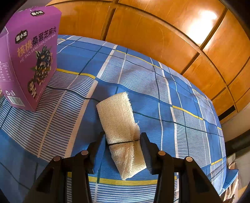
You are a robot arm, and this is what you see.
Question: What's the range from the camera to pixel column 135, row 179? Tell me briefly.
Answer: Looks like 4.0 inches.

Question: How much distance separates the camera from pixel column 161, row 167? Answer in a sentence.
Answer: It's about 2.4 inches away.

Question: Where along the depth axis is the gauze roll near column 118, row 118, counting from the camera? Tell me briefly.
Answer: About 4.6 inches from the camera.

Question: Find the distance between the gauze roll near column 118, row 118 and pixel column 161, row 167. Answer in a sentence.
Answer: I'd say 2.9 inches.

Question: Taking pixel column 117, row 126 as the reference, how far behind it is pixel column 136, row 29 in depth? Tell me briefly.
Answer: by 5.7 inches

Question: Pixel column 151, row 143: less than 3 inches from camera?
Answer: No.

